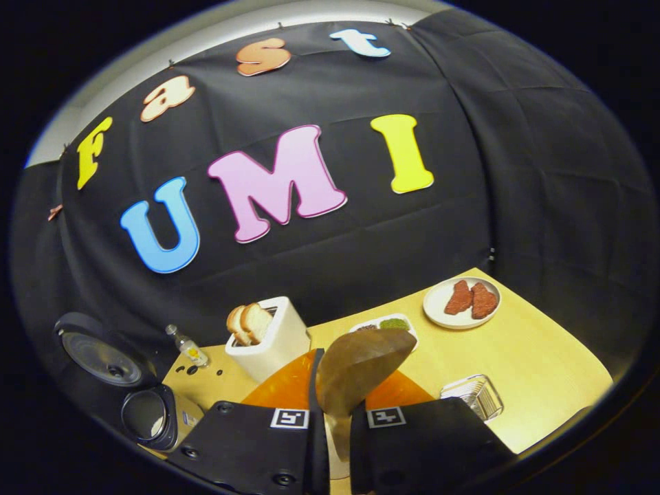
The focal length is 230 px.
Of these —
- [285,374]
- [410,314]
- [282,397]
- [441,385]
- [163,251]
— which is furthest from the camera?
[163,251]

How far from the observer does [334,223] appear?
2.141 ft

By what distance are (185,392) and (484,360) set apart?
2.578 feet

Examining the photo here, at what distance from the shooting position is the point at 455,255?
0.740 m

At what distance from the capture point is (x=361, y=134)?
0.597 metres

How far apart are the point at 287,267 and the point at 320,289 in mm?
132

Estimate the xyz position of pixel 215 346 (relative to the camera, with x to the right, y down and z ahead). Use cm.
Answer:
(-41.2, 39.8, 63.6)

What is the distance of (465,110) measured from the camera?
0.600 meters

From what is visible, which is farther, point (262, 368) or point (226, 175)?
point (226, 175)

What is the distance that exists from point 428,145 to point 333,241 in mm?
502

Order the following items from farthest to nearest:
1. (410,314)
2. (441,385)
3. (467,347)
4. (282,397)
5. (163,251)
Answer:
(163,251) → (410,314) → (467,347) → (441,385) → (282,397)

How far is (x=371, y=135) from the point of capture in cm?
60.1

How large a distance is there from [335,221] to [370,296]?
12.37 inches

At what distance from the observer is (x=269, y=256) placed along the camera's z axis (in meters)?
0.651

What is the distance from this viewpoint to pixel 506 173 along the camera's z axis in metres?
0.587

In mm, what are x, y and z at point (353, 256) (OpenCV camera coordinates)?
(74, 33, 685)

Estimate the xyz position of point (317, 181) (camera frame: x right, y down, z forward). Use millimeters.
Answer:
(-36, -219, 616)

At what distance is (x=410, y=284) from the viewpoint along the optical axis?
2.419 feet

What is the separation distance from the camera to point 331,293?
70.5 centimetres

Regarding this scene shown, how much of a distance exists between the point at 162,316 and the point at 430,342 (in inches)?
35.39

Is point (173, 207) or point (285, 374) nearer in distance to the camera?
point (285, 374)

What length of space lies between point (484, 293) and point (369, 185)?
479 mm

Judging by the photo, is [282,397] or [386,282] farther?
[386,282]
